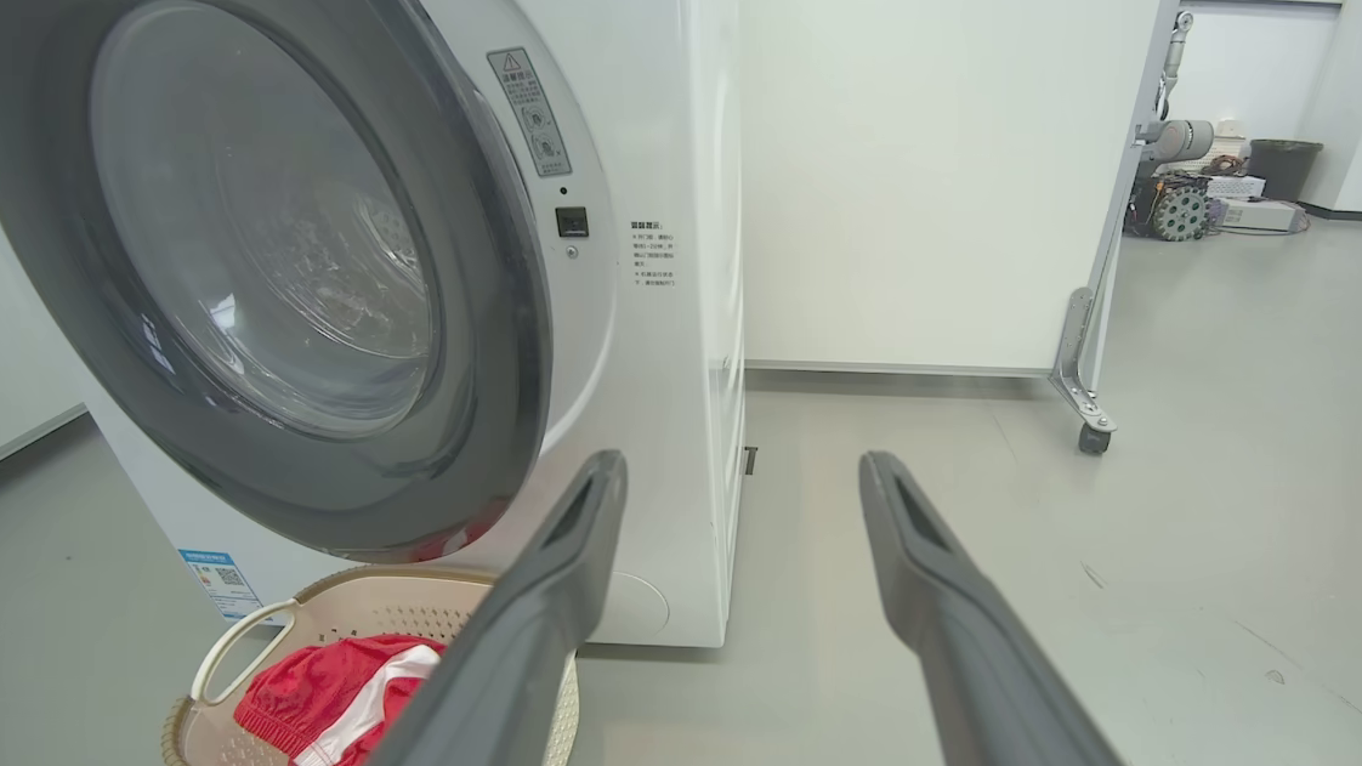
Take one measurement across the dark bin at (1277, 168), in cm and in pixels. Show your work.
Actual span ≈ 26.1 cm
Edges: (1248, 166), (1308, 172)
Span in the image = √((1308 − 1248)² + (172 − 166)²) = 60 px
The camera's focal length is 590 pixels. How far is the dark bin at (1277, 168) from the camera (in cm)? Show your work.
Distance = focal length × actual span ÷ span in the image = 590 × 26.1 ÷ 60 = 256.6 cm
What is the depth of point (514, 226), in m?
0.30
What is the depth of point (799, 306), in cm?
107.2
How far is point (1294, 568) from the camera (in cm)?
72.7
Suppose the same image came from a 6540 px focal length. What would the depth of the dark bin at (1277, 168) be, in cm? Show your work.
Distance = focal length × actual span ÷ span in the image = 6540 × 26.1 ÷ 60 = 2844.9 cm
